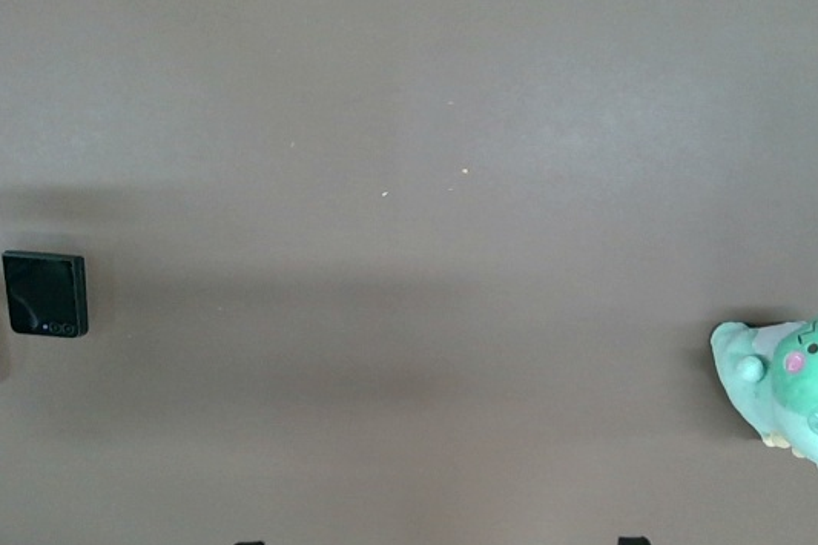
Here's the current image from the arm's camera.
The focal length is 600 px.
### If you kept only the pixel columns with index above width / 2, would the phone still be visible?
no

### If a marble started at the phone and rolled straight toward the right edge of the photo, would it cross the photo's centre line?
yes

